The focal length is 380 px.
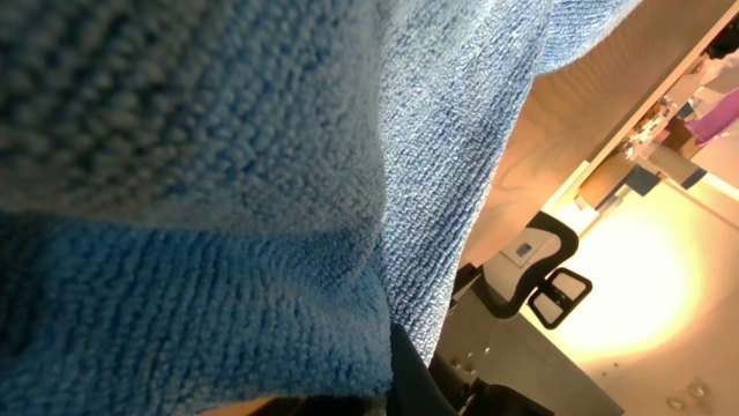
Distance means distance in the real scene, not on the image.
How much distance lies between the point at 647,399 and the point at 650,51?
3114 millimetres

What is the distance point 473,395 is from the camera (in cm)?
33.7

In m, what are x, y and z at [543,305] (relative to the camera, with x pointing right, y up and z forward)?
(0.708, -0.400, 1.541)

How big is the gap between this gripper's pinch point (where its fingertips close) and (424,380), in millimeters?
33

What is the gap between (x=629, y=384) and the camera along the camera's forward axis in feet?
8.67

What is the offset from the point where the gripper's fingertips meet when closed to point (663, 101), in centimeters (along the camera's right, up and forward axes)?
(70.0, 29.1, 79.4)

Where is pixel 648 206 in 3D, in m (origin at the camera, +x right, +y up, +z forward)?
(2.007, 0.018, 2.696)

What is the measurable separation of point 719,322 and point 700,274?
1.061ft

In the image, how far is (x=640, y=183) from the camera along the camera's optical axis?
1306mm

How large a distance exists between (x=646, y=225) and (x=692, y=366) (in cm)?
97.7

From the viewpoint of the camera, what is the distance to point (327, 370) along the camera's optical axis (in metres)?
0.07

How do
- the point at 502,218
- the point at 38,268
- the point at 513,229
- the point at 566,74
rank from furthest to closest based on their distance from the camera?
the point at 513,229
the point at 502,218
the point at 566,74
the point at 38,268

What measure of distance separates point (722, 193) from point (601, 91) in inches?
121.14

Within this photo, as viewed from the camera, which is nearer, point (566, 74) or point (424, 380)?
point (424, 380)

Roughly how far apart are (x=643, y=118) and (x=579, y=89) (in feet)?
2.82

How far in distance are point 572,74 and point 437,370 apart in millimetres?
268

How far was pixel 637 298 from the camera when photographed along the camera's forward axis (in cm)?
267.1

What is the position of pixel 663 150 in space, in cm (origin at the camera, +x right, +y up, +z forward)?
(106.2, 21.1, 135.2)

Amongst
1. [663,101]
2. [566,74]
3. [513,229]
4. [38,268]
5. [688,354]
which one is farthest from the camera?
[688,354]

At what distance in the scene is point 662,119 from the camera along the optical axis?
927mm

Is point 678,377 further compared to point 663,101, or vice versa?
point 678,377

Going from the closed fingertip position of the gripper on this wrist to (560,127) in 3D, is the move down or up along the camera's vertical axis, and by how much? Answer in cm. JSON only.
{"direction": "up", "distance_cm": 10.2}

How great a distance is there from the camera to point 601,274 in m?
2.79

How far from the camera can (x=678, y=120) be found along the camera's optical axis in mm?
1403

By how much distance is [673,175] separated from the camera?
1315 mm

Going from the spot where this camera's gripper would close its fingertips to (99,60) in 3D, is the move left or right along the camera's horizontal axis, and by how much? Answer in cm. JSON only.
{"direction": "left", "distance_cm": 3.4}

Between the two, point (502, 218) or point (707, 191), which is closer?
point (502, 218)
